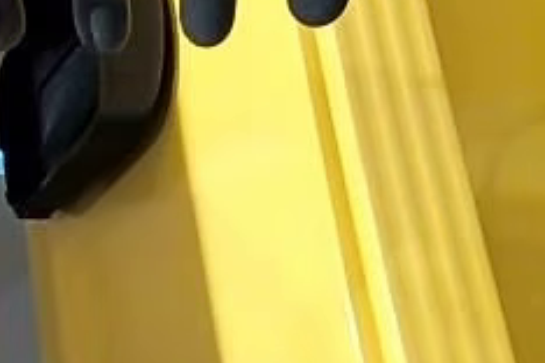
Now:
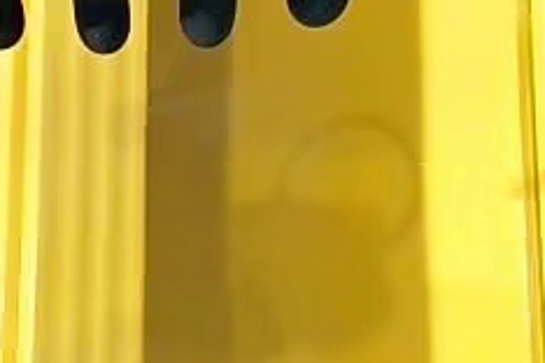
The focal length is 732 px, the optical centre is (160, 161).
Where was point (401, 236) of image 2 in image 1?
out of view
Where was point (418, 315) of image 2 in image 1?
out of view
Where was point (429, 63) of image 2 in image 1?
out of view
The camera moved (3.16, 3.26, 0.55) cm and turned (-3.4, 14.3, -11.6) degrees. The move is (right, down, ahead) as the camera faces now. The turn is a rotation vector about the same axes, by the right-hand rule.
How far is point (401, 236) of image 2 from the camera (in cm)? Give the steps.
Match in image 1: out of view, so can't triangulate
Depth ≈ 44.6 cm
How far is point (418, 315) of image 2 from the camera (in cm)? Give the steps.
Match in image 1: out of view, so can't triangulate
Depth ≈ 43.6 cm
